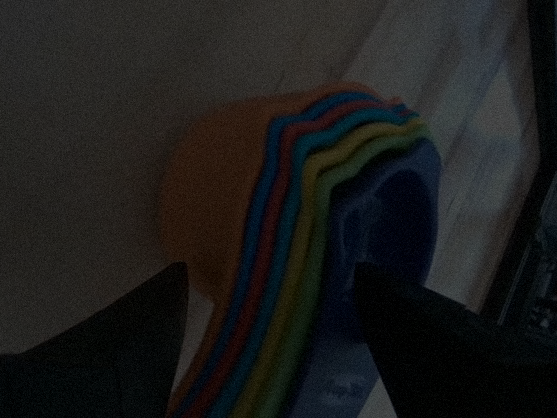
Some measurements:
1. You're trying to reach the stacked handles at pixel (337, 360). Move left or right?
right
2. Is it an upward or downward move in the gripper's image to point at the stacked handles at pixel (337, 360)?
down
